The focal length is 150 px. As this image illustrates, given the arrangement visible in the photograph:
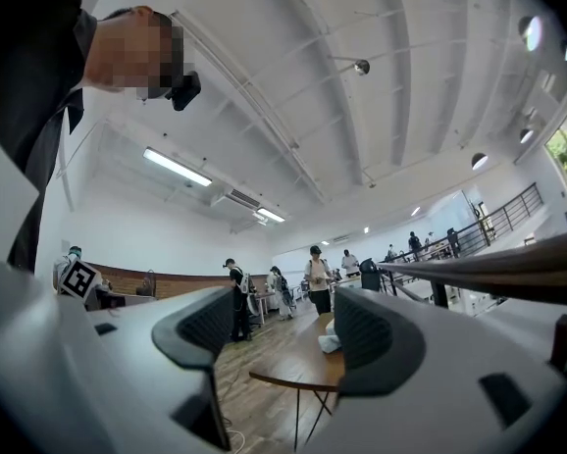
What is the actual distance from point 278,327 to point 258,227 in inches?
134.75

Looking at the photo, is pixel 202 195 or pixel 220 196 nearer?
pixel 220 196

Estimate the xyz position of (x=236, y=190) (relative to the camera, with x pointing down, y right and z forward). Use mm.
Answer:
(-697, -907, 2718)

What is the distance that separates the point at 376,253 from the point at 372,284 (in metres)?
4.323

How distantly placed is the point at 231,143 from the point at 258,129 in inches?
21.81

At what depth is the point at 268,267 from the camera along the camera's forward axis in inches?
208.37

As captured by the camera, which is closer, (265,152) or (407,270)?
(407,270)

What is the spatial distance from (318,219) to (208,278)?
3713 mm

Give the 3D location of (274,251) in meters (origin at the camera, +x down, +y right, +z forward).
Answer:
(0.921, -0.346, 5.486)

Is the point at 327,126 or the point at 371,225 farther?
the point at 371,225

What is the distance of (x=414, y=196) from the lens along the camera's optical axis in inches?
134.87

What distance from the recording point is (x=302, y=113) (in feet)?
6.856

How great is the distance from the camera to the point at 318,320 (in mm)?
1108

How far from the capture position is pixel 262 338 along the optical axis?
2494 mm

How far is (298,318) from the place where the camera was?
3621 mm

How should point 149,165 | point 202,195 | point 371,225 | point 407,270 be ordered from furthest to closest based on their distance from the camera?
1. point 371,225
2. point 202,195
3. point 149,165
4. point 407,270

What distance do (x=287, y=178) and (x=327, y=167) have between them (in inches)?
41.43

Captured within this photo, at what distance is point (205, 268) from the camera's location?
3.340m

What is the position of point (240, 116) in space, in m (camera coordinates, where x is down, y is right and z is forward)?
(-1.704, -0.663, 1.858)

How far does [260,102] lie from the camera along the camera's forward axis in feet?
5.638

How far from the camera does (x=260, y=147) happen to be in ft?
8.234

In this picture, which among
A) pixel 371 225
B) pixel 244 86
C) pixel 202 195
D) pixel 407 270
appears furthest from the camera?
pixel 371 225

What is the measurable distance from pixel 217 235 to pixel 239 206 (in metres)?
1.404
